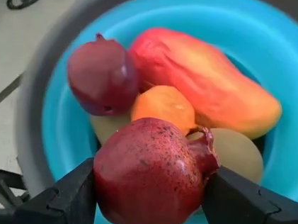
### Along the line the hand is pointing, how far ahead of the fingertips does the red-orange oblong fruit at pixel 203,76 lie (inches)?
About 2 inches.

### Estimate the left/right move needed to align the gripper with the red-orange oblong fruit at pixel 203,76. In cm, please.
4 centimetres right, roughly.

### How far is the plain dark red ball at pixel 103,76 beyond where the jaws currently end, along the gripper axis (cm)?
I'd say 4 centimetres.

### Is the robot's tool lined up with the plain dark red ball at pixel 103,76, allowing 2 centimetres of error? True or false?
False.

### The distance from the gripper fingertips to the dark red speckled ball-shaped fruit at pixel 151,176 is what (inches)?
1 inch in a straight line.

